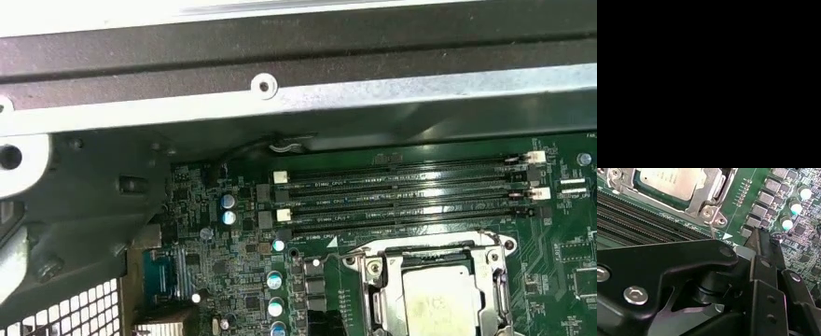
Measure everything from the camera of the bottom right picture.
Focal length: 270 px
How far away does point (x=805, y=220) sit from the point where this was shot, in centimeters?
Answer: Approximately 19.8 centimeters.
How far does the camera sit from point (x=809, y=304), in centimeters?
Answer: Approximately 9.6 centimeters.
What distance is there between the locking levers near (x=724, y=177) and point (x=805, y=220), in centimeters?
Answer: Approximately 6.9 centimeters.
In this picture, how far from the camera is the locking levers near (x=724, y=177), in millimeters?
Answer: Approximately 186 millimeters.
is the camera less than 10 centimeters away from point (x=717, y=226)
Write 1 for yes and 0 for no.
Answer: 0
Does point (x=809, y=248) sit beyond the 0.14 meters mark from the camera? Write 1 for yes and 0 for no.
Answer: 1
